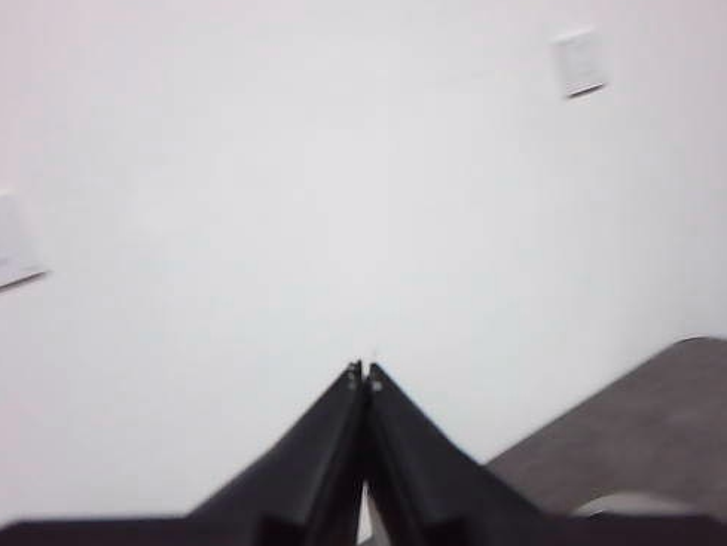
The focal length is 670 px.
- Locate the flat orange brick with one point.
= Not found
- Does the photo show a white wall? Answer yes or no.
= Yes
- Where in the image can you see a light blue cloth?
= Light blue cloth not found
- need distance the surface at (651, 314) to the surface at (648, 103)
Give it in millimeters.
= 364
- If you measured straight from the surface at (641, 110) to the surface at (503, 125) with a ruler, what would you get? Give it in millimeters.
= 300
